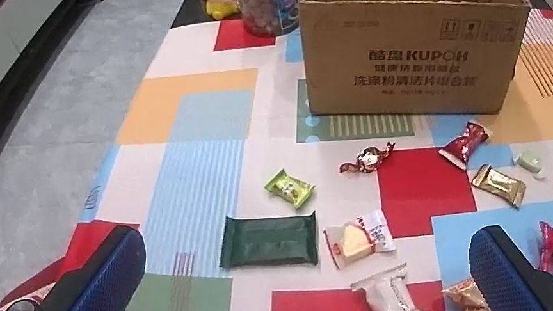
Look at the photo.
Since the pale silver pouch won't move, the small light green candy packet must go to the right in the image to meet it.
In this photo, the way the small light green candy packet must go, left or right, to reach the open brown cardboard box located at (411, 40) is right.
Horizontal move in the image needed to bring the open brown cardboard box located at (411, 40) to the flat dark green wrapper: left.
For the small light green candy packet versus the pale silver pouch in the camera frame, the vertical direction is up.
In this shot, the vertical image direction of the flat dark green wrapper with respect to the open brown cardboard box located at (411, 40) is down.
